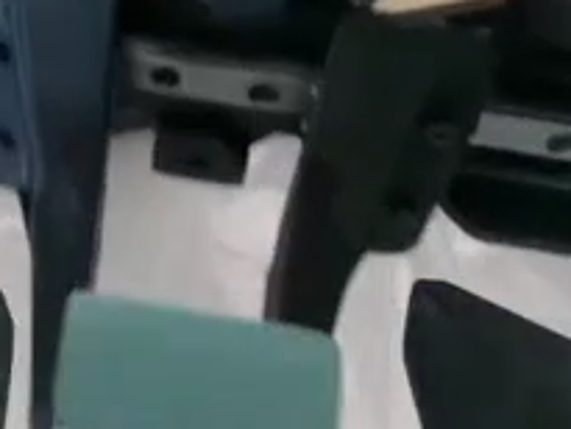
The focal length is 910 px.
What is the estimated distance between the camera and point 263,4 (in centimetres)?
17.9

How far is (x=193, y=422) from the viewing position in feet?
0.37

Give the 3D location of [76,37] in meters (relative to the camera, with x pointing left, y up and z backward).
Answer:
(0.038, 0.032, -0.157)

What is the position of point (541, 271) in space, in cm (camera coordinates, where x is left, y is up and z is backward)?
(-11.3, -2.5, -43.6)

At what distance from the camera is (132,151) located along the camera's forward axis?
1.913 ft

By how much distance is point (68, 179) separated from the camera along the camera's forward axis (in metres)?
0.15

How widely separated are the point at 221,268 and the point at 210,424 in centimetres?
35.6

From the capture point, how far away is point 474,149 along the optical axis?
21.5 centimetres

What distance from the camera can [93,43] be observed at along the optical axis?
0.517ft

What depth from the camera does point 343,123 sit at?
6.48 inches

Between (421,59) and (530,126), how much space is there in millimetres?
39

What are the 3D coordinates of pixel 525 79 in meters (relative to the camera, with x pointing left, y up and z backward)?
(-0.047, 0.028, -0.192)

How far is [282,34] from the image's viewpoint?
182mm

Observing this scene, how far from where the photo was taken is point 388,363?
40.0 cm
